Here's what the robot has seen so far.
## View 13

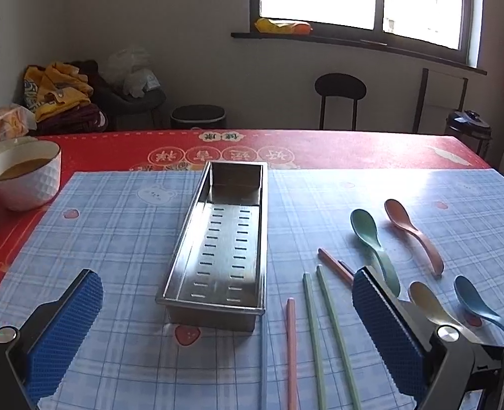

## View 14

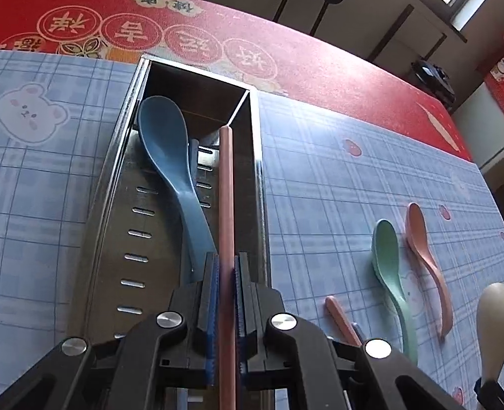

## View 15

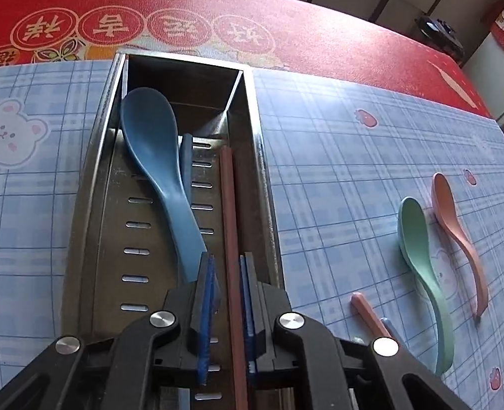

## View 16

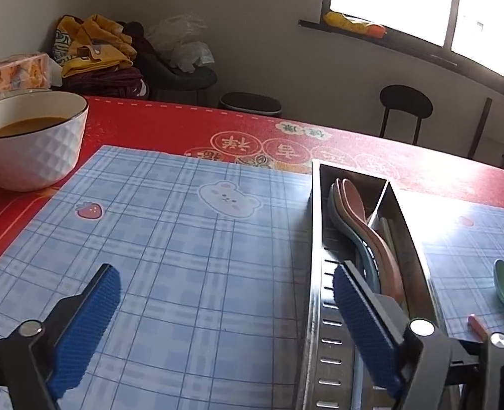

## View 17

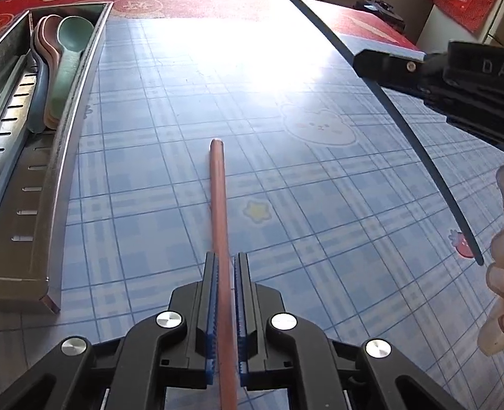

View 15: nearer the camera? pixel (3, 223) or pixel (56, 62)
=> Going with pixel (3, 223).
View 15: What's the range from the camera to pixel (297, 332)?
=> I'd say 7.4 cm.
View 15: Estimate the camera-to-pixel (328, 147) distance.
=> 25.3 cm or so.
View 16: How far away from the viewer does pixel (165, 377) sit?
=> Estimated at 15.1 cm.
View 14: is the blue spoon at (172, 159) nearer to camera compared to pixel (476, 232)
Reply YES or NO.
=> YES
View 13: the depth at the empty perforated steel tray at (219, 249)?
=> It's 37.3 cm away.
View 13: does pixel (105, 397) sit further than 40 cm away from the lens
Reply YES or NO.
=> NO
